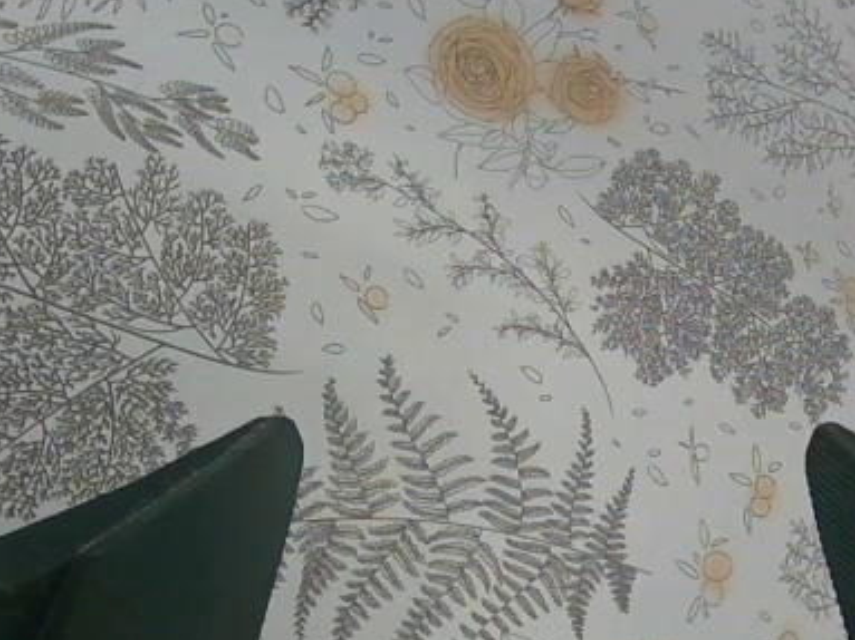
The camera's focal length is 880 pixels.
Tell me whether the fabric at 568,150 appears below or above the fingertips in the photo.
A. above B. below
A. above
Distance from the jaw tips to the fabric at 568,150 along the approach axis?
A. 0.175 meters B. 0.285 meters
A. 0.175 meters
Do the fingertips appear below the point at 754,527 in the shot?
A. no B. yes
A. no
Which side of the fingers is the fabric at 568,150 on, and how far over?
0.005 meters right
